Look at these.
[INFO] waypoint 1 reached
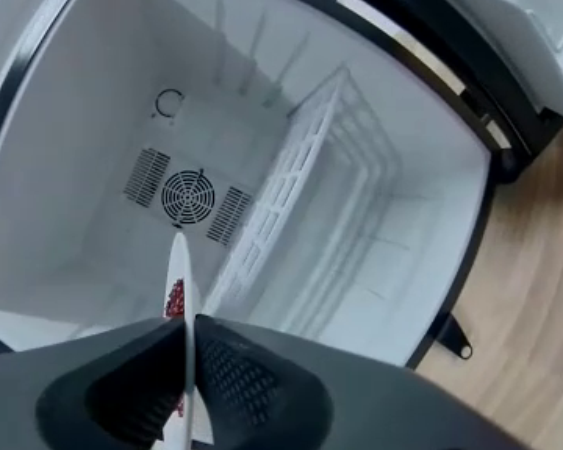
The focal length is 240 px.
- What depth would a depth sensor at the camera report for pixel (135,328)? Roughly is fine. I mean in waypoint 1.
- approx. 8 centimetres
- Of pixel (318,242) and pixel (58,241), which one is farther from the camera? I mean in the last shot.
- pixel (318,242)
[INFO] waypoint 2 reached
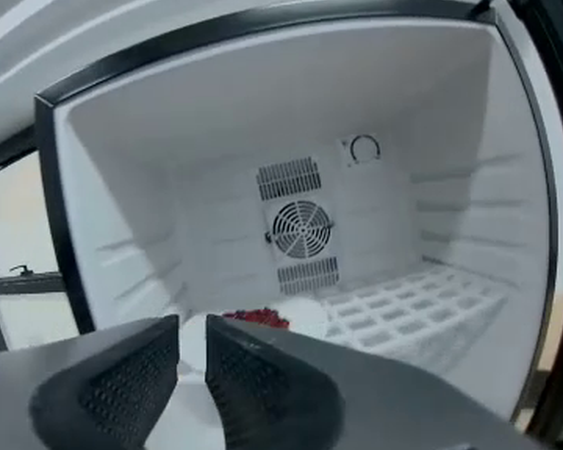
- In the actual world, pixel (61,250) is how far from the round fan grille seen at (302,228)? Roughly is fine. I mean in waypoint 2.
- approx. 29 centimetres
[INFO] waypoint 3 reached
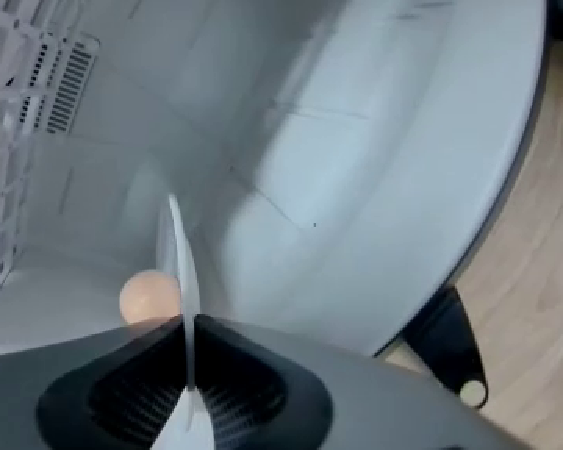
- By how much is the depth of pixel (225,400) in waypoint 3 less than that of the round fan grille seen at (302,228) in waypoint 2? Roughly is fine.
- 26 centimetres
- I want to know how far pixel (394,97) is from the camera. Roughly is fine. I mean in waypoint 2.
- approx. 26 centimetres
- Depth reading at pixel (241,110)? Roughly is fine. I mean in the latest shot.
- approx. 21 centimetres
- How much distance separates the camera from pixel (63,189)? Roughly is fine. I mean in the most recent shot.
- approx. 16 centimetres
